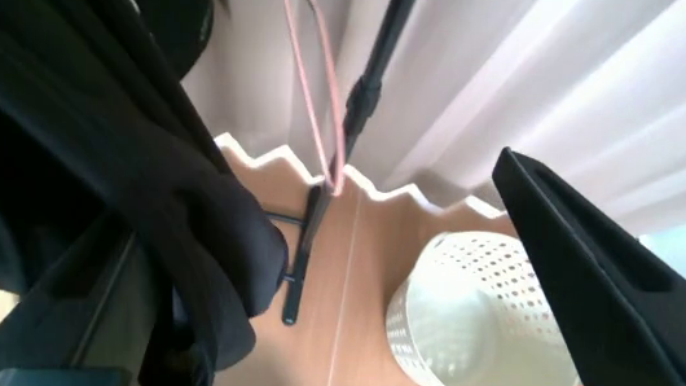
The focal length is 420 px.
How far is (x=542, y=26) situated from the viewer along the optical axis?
24.76 inches

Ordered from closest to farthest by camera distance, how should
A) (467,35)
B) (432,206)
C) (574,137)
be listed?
(467,35), (574,137), (432,206)

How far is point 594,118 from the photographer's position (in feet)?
2.543

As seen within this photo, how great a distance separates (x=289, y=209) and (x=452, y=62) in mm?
649

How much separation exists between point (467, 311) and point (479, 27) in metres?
0.796

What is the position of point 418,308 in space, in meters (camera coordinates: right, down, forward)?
(0.203, 0.312, 1.147)

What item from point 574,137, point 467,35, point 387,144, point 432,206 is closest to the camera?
point 467,35

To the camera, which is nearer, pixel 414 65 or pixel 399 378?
pixel 414 65

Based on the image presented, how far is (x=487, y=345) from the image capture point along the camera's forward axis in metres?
1.143

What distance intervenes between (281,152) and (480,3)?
29.92 inches

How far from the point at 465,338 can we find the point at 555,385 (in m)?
0.259

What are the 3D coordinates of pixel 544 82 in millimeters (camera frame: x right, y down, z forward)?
(338, -187, 717)

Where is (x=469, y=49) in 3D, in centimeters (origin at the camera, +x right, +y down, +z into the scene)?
(20.6, -23.5, 68.8)

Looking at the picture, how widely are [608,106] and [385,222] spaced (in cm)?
65.1

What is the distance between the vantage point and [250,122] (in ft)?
3.391

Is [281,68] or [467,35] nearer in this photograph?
[467,35]

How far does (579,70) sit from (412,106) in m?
0.316

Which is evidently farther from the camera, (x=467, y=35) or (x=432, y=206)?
(x=432, y=206)

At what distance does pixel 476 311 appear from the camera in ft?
3.859

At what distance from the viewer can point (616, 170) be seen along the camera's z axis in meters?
0.958

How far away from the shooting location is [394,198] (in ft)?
4.201

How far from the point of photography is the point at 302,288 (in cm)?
111.4

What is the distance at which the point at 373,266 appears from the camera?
1189 mm
